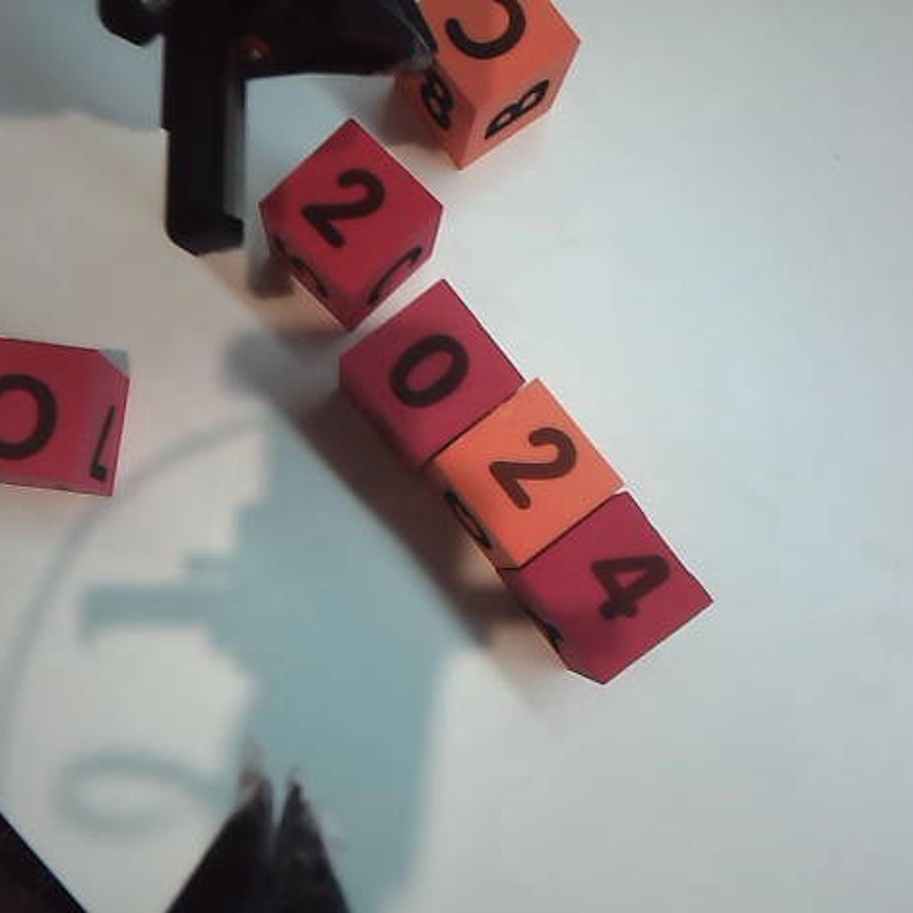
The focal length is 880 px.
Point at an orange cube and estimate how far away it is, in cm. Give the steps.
Pixel: (522, 475)
Opposite edges: (478, 421), (563, 530)
Size in pixels = sqrt((563 - 478)^2 + (530 - 421)^2) = 138 px
Real size ≈ 5.0 cm
Depth = focal length * real size / size in pixels = 880 * 5.0 / 138 = 31.9 cm
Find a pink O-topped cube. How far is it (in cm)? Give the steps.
Pixel: (427, 373)
Opposite edges: (371, 419), (483, 330)
Size in pixels = sqrt((483 - 371)^2 + (419 - 330)^2) = 143 px
Real size ≈ 5.4 cm
Depth = focal length * real size / size in pixels = 880 * 5.4 / 143 = 33.2 cm
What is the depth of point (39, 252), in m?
0.381
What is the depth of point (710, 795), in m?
0.359
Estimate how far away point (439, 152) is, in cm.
39.0
